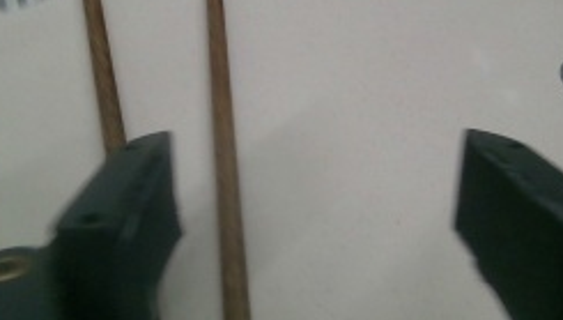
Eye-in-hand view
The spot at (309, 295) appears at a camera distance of 0.135m.
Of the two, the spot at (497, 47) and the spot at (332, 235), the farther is the spot at (497, 47).
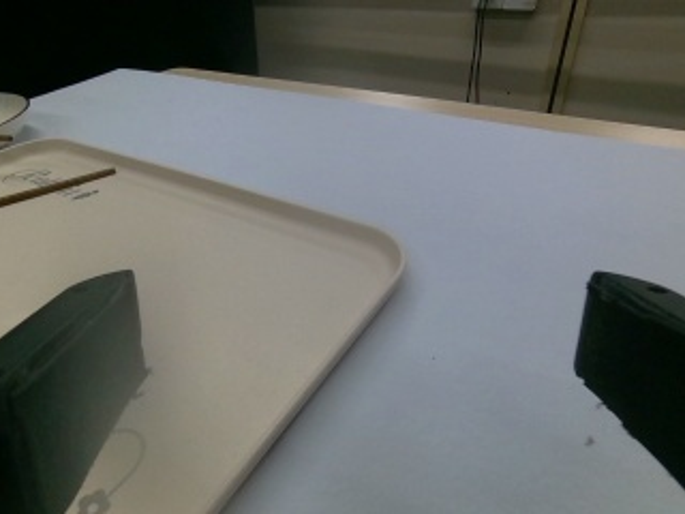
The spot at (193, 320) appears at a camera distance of 0.223m.
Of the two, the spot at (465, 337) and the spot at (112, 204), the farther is the spot at (112, 204).
